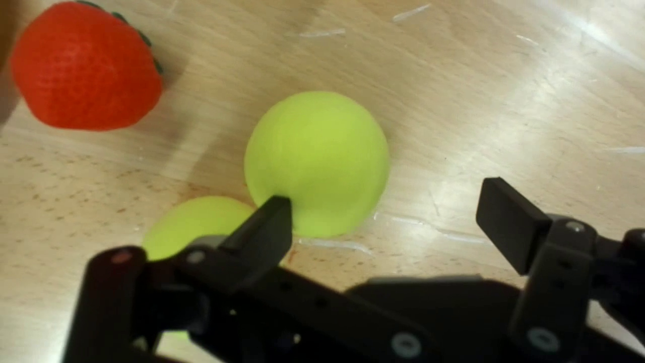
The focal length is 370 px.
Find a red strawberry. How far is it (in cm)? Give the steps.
Position in the image: (82, 73)
Edge pixels: (42, 122), (127, 23)
Span in pixels = √((127 − 42)² + (122 − 23)²) = 130 px
True span ≈ 4.7 cm
Distance from the camera = focal length × true span / span in pixels = 370 × 4.7 / 130 = 13.4 cm
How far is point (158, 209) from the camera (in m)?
0.178
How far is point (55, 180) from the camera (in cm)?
17.1
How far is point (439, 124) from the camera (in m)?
0.180
